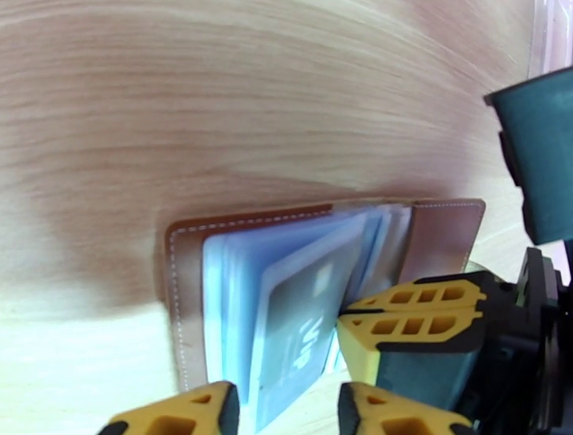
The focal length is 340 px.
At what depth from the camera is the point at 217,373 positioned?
12.2 cm

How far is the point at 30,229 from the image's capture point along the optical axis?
72 mm

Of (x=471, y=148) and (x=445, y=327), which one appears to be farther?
(x=471, y=148)

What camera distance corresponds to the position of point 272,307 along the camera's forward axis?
108mm

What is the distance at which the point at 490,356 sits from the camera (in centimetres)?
8.6

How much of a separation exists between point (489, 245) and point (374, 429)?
0.21 m

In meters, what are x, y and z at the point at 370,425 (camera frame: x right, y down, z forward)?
(0.020, 0.047, 0.064)

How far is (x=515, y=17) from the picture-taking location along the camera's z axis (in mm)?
132

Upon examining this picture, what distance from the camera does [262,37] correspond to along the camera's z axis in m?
0.08

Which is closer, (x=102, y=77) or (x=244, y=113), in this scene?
(x=102, y=77)

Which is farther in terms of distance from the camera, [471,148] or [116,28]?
[471,148]

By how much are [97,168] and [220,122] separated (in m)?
0.04

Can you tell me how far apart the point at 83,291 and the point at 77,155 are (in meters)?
0.04

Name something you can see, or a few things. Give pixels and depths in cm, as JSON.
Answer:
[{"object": "dark grey credit card", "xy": [300, 335], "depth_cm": 12.6}]

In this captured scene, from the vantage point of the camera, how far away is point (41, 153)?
66 mm

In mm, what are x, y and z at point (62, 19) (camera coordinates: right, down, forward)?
(-53, -48, 54)

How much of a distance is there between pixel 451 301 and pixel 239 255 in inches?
3.25

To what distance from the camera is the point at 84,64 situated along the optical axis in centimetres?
6.3
